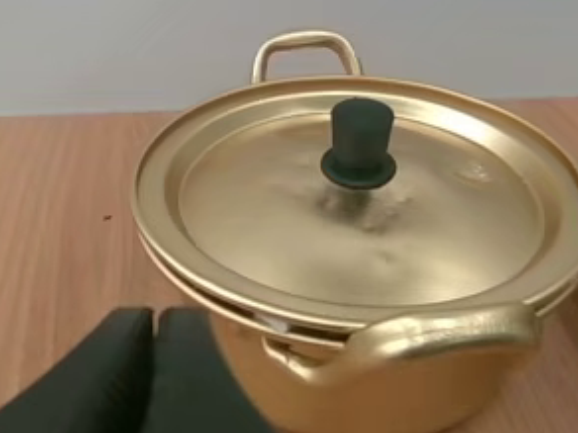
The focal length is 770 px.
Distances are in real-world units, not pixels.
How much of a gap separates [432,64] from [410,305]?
0.941 feet

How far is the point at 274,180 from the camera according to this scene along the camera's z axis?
0.285 metres

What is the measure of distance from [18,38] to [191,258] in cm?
26.7

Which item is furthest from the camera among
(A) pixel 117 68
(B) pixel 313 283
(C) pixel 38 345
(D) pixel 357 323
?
(A) pixel 117 68

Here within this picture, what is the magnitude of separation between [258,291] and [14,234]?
0.619ft

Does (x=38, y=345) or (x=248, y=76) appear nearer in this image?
(x=38, y=345)

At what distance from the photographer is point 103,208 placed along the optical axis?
0.398m

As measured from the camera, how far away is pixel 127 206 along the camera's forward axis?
1.309 ft

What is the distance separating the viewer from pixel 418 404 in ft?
0.840

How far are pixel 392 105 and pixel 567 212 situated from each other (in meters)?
0.099

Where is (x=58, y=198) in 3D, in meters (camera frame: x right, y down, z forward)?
(-0.123, -0.010, 0.404)

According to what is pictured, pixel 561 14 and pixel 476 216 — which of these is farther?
pixel 561 14

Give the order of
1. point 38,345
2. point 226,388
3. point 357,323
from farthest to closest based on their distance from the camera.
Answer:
point 38,345 → point 357,323 → point 226,388

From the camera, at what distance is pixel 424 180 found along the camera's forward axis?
289mm

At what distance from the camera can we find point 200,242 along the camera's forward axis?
0.263 metres

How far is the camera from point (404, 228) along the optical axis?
10.43 inches

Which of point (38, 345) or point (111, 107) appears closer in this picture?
point (38, 345)

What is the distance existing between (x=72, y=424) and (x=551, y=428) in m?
0.246

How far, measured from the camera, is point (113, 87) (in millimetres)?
475

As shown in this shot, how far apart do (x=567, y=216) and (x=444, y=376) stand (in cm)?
7.6

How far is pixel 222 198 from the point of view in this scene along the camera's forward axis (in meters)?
0.282

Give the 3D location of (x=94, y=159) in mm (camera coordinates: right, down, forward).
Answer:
(-113, -33, 438)

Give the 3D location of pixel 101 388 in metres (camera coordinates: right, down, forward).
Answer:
(-0.023, 0.021, 0.093)
